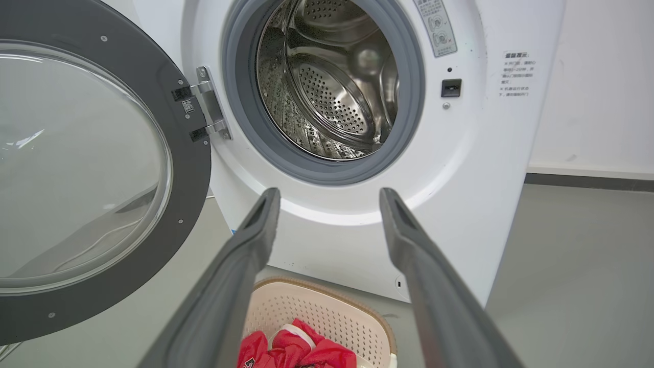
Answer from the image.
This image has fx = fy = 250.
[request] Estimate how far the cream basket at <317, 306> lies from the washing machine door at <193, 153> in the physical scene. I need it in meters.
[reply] 0.379 meters
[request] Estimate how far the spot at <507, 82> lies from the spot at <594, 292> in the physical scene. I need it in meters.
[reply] 0.584 meters
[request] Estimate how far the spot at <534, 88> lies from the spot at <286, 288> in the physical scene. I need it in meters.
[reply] 0.504 meters
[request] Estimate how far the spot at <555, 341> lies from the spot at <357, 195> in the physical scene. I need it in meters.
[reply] 0.480 meters
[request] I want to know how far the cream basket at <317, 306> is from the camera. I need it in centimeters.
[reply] 50.1 centimeters
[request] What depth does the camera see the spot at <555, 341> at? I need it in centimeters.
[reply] 45.9 centimeters
